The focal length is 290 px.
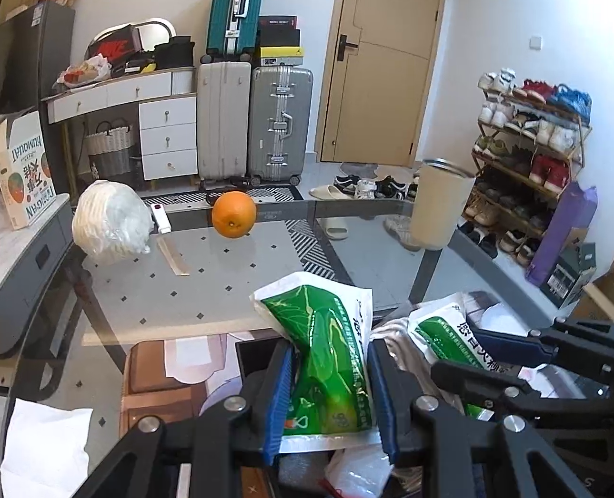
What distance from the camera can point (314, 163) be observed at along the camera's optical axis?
2249 mm

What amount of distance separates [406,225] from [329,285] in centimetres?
40.6

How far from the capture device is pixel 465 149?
189.8cm

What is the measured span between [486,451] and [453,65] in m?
2.619

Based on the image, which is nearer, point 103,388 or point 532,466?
point 532,466

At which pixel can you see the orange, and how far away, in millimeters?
(234, 214), 381 millimeters

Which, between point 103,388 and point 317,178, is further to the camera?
point 317,178

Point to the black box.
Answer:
(257, 365)

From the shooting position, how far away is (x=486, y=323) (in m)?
0.296

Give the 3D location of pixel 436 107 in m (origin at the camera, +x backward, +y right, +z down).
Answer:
(-2.144, 1.078, -1.255)

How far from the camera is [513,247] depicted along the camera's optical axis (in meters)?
1.320

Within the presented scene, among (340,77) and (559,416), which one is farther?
(340,77)

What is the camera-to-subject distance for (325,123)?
213.3 centimetres

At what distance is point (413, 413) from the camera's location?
0.231ft

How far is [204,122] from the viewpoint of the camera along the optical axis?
147.8 centimetres

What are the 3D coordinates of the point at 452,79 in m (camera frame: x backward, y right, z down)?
(-1.881, 1.140, -1.424)

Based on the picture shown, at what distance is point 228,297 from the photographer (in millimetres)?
312

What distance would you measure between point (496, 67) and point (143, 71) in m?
2.219

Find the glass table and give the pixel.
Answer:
(220, 284)

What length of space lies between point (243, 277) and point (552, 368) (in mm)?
394
